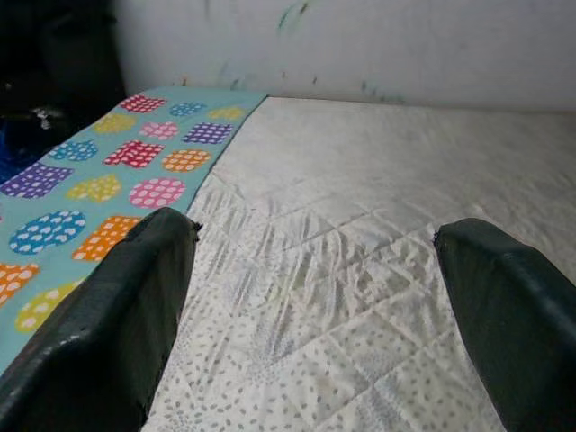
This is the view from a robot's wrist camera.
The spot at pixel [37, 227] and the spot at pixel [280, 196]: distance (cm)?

About 50.8 cm

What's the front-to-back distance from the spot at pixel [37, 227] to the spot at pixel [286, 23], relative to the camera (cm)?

About 52.2 cm

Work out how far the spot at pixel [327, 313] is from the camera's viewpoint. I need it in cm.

About 56.8 cm

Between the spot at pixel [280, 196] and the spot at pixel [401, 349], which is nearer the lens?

The spot at pixel [401, 349]

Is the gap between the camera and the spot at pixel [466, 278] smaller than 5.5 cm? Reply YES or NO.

NO

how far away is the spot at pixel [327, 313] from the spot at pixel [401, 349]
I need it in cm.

About 11.8 cm

